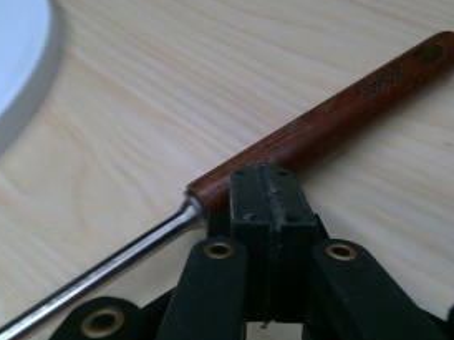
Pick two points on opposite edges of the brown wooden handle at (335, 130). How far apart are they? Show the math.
True size ≈ 1.7 cm
Edges: (320, 105), (344, 145)
Apparent size = √((344 − 320)² + (145 − 105)²) = 47 px
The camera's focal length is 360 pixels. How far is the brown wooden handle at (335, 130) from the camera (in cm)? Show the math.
Distance from the camera = focal length × true size / apparent size = 360 × 1.7 / 47 = 13.0 cm
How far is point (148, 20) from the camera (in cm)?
19.3
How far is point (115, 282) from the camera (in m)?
0.115
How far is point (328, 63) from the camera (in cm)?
16.2
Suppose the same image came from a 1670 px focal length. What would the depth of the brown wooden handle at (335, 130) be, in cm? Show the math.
Distance from the camera = focal length × true size / apparent size = 1670 × 1.7 / 47 = 60.4 cm
